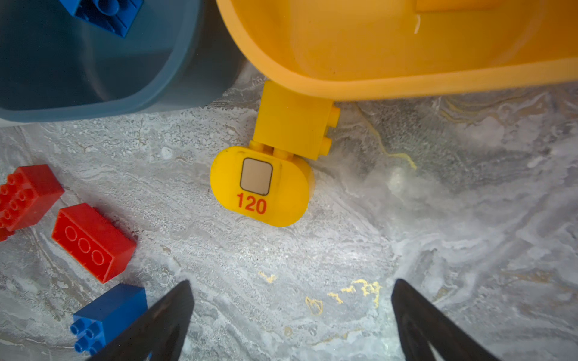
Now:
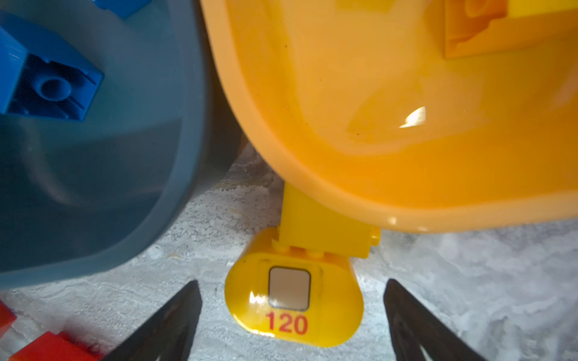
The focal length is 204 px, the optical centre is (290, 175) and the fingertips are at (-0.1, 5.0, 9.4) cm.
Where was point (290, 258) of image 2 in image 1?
[259, 153]
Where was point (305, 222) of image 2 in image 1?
[274, 125]
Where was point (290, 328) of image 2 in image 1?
[253, 208]
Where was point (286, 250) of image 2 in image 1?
[259, 148]
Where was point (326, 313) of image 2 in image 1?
[281, 200]
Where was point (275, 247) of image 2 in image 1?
[251, 145]
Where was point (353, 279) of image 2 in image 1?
[305, 178]
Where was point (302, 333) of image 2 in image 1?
[261, 213]
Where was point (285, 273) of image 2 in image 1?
[254, 163]
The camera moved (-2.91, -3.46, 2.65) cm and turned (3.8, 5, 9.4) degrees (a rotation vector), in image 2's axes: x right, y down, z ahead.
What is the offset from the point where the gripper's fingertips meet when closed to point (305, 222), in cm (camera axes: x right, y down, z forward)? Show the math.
In image 1: (274, 125)
Lens distortion: small, but non-square pixels can throw off triangulation
Depth ≈ 9.1 cm
Right of the camera = (x - centre x) × depth / focal length = (305 - 290) × 9.1 / 204 = 0.7 cm
Down from the camera = (y - centre y) × depth / focal length = (222 - 175) × 9.1 / 204 = 2.1 cm
From the fingertips = (right, down, depth) - fingertips = (0.7, 2.1, 9.1) - (-0.1, 5.0, 9.4) = (0.8, -2.9, -0.3) cm
Is that point where the fingertips would close? no
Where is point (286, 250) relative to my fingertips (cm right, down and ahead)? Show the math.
In image 1: (259, 148)
Lens distortion: small, but non-square pixels can throw off triangulation
Depth ≈ 9.7 cm
Right of the camera ≈ -0.2 cm
Down from the camera ≈ 3.4 cm
From the fingertips = (right, down, depth) - fingertips = (-0.2, 3.4, 9.7) - (-0.1, 5.0, 9.4) = (-0.1, -1.6, 0.3) cm
Is that point where the fingertips would close? maybe
